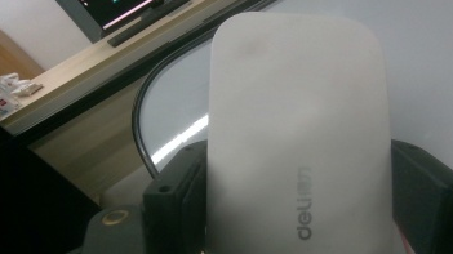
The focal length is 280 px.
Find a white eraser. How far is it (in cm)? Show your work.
Pixel: (300, 215)
Edge pixels: (208, 154), (389, 154)
Size in the image = 389 − 208 = 181 px
Physical size ≈ 6.0 cm
Depth = focal length × physical size ÷ size in the image = 280 × 6.0 ÷ 181 = 9.3 cm
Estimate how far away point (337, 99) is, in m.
0.093
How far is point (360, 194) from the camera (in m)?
0.090
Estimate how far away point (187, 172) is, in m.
0.079
